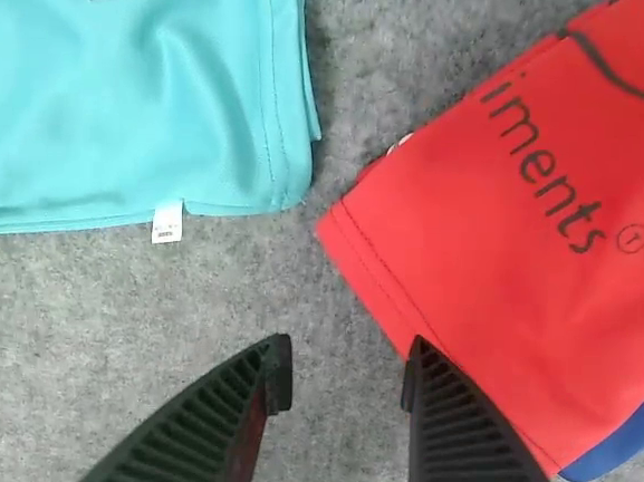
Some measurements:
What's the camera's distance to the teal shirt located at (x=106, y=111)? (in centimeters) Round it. It's about 20cm away.
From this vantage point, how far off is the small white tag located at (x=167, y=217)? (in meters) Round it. Maybe 0.22m.
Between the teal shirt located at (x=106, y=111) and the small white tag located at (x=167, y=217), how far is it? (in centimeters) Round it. Just about 5cm.
